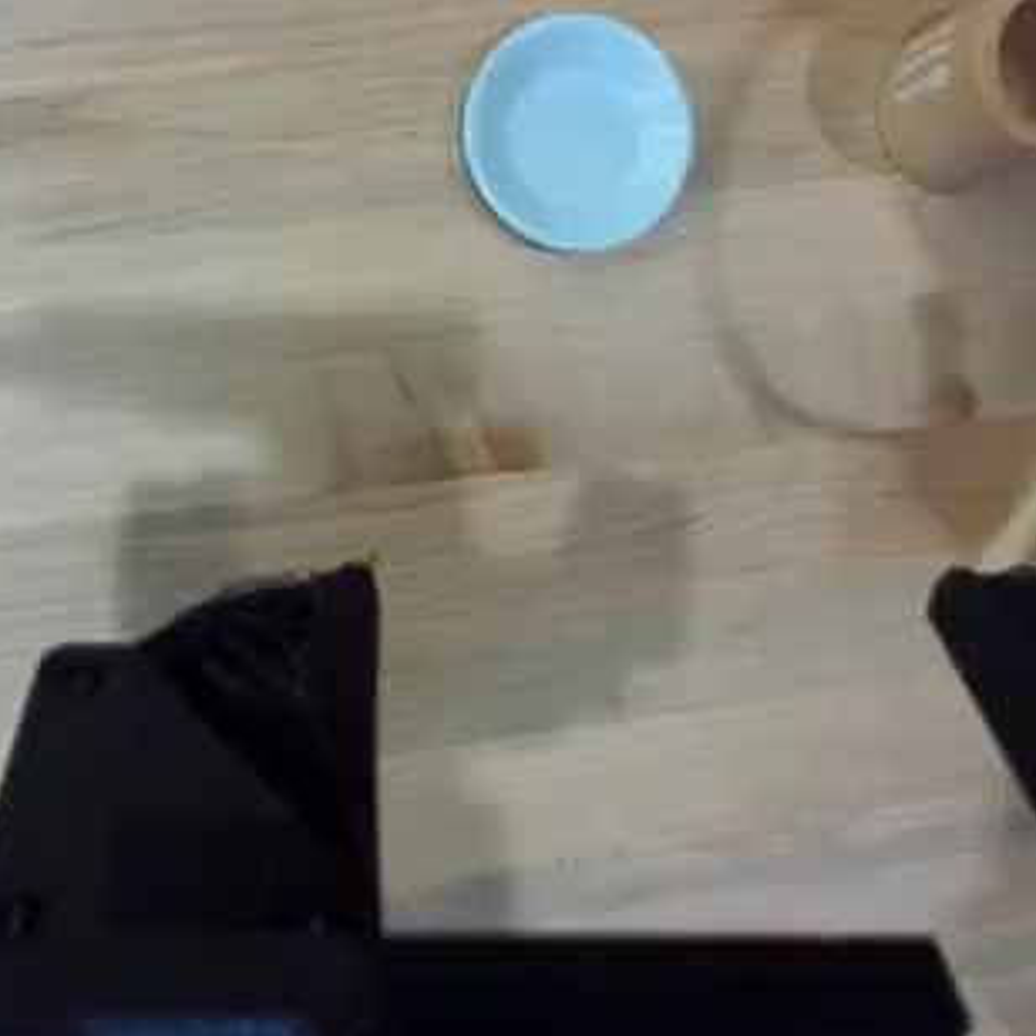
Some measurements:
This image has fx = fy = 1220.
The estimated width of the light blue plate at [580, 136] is 7.8 centimetres.
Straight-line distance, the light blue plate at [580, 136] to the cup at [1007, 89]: 14.9 centimetres.
